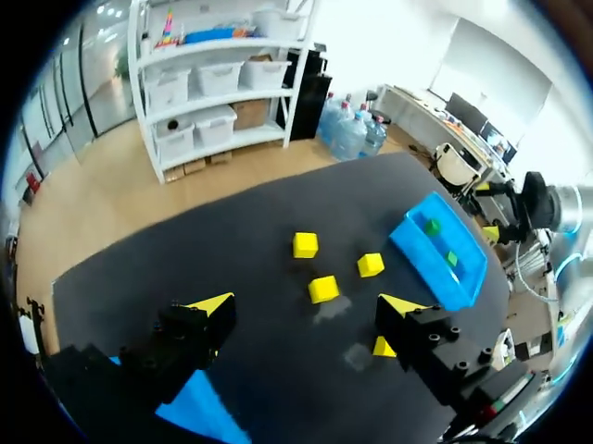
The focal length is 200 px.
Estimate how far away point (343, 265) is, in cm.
31.9
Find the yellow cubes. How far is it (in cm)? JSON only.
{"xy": [323, 289], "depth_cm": 25.7}
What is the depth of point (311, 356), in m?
0.227
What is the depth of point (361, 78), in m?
1.828
